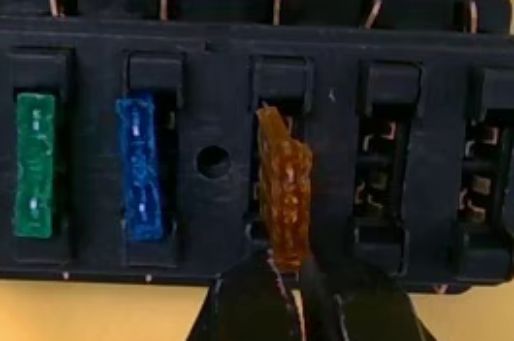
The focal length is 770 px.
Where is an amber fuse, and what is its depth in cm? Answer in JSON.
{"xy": [286, 186], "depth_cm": 10.6}
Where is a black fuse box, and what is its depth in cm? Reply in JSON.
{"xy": [202, 231], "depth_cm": 11.5}
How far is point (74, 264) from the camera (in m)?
0.117
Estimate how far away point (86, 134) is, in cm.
11.2
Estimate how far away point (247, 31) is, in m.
0.108
